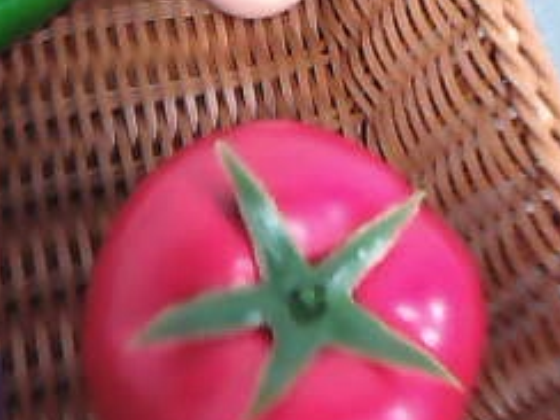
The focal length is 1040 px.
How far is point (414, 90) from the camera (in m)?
0.268
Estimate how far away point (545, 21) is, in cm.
32.1
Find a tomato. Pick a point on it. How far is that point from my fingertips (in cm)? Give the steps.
Where the fingertips would meet: pixel (394, 371), depth ≈ 12.3 cm
Tomato: pixel (281, 370), depth ≈ 18.5 cm
Forward = object depth − fingertip depth = 18.5 − 12.3 = 6.2 cm
Right of the fingertips ≈ -2.0 cm
Down from the fingertips ≈ 1.5 cm
Total distance = √(forward² + right² + down²) = √(6.2² + (-2.0)² + 1.5²) = 6.7 cm
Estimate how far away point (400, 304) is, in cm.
19.7
